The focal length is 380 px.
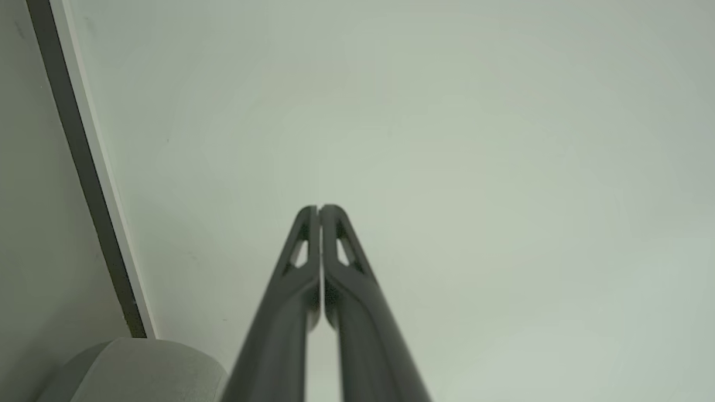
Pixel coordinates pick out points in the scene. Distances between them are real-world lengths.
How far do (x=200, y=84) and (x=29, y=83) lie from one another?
0.284 metres

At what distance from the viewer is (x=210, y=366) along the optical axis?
66.6 centimetres

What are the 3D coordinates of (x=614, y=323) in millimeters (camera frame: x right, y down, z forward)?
(612, 293, 964)

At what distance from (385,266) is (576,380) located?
66.9 centimetres

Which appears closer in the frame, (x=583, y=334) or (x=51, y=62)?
(x=51, y=62)

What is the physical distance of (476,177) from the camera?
2.453ft

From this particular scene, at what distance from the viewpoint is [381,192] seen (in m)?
0.753

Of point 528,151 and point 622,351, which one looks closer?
point 528,151

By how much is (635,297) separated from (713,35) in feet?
1.858

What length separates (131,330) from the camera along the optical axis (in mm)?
902

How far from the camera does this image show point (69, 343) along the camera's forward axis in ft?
2.232

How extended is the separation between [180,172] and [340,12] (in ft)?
1.362

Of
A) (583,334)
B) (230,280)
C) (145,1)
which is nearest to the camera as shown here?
(145,1)

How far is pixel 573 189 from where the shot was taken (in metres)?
0.771

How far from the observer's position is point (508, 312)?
936mm

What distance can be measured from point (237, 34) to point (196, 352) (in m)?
0.574

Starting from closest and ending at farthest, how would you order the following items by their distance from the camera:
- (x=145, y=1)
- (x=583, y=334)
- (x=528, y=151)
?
(x=145, y=1) < (x=528, y=151) < (x=583, y=334)

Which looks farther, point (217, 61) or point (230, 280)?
point (230, 280)

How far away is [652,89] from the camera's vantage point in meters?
0.676

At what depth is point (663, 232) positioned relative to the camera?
2.713ft

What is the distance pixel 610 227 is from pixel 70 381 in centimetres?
105.7

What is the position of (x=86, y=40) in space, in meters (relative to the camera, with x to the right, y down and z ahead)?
(-0.449, -0.268, 0.560)

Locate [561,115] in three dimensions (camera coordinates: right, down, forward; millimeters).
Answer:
(357, -151, 694)
